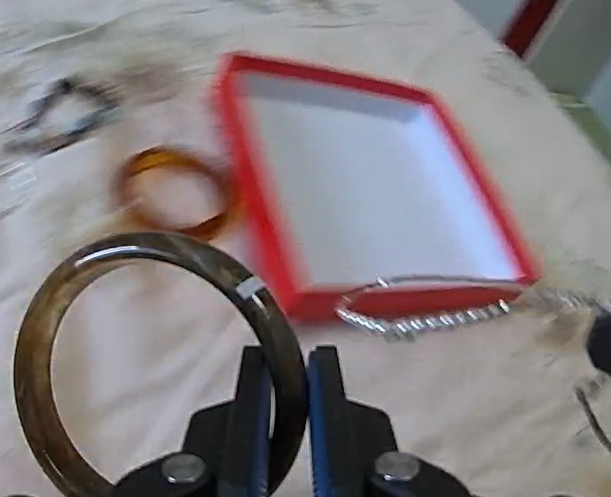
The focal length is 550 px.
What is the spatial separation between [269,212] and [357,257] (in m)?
0.088

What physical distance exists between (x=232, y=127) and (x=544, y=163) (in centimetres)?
34.8

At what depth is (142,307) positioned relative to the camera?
0.952 ft

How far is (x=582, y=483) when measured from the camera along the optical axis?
0.310 metres

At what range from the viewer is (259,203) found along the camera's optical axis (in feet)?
1.051

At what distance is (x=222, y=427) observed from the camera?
98mm

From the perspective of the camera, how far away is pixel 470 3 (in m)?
1.649

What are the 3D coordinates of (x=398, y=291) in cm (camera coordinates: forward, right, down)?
(31.5, 5.4, 2.5)

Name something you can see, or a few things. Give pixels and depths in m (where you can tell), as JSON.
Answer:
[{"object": "amber bangle", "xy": [175, 194]}, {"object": "chain", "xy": [432, 319]}, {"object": "dark brown bangle", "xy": [86, 305]}, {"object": "black bead bracelet", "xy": [64, 119]}, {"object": "open red box", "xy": [370, 190], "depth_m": 0.420}]

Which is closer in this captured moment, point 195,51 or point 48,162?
point 48,162

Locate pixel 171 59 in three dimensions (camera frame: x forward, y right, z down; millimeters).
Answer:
(425, -111, -156)

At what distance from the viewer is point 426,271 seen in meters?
0.390

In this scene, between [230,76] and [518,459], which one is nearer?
[518,459]

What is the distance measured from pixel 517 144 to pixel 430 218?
184 millimetres

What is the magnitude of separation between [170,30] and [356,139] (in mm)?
195

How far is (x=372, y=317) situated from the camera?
0.334 metres

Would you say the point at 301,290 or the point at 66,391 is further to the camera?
the point at 301,290

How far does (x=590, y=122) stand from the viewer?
1.768 meters
